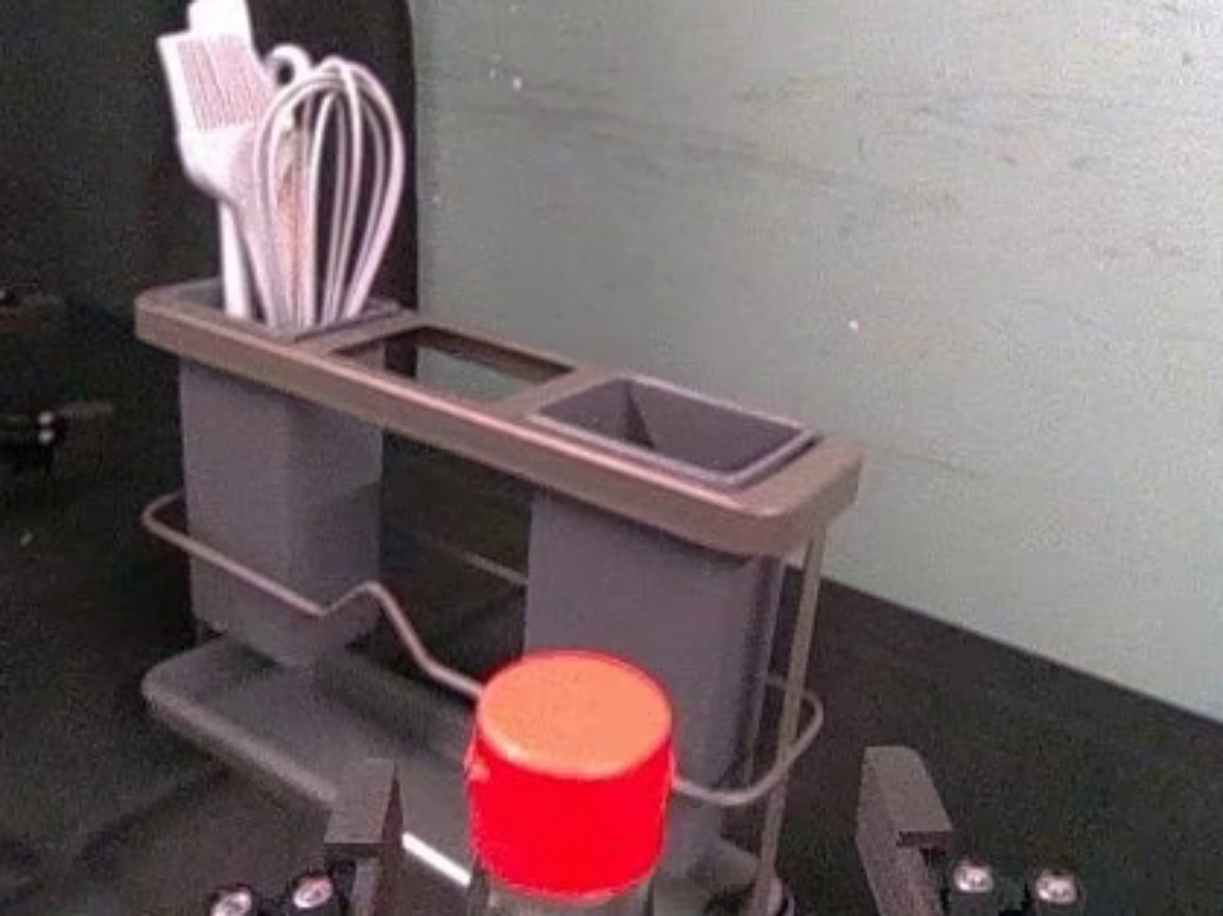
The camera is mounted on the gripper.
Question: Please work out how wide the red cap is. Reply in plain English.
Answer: That'd be about 0.029 metres.

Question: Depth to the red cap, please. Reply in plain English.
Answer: Around 0.162 metres.

